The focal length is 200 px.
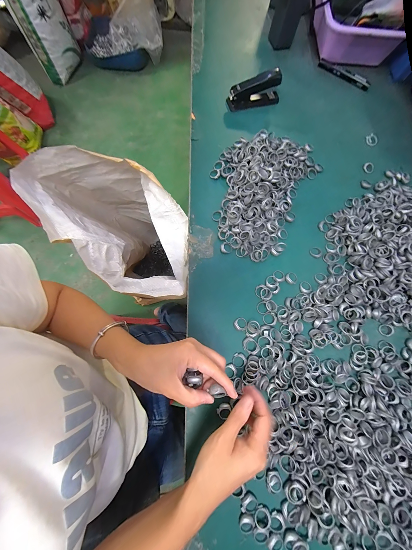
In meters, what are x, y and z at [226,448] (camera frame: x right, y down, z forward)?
(0.022, 0.187, 0.214)

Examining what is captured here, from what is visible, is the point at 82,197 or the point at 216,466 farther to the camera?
the point at 82,197

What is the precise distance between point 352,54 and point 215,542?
3.396 feet

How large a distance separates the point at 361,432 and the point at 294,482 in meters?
0.13

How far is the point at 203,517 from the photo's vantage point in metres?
0.21

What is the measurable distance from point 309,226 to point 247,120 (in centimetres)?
30.4

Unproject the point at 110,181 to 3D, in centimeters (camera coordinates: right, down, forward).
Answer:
(-26.0, -25.6, 54.5)

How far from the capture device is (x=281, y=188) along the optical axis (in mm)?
398

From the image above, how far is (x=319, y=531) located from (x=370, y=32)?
98.4cm

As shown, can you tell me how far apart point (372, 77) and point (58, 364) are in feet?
3.05

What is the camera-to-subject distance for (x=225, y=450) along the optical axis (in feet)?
0.70

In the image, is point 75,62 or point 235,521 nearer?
point 235,521

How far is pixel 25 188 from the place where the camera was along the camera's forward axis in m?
0.44

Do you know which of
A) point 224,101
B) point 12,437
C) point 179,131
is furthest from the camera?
point 179,131

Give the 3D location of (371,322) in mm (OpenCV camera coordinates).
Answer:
(309, 90, 374)

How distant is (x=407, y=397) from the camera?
333 millimetres

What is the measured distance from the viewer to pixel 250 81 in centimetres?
45.8

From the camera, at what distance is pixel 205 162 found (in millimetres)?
442

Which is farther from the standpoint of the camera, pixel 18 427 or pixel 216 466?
pixel 216 466

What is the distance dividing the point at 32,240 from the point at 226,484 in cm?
148.9

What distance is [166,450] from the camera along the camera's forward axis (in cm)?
44.5

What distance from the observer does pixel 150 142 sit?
1337mm

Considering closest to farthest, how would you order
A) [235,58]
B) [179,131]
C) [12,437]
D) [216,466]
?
1. [12,437]
2. [216,466]
3. [235,58]
4. [179,131]
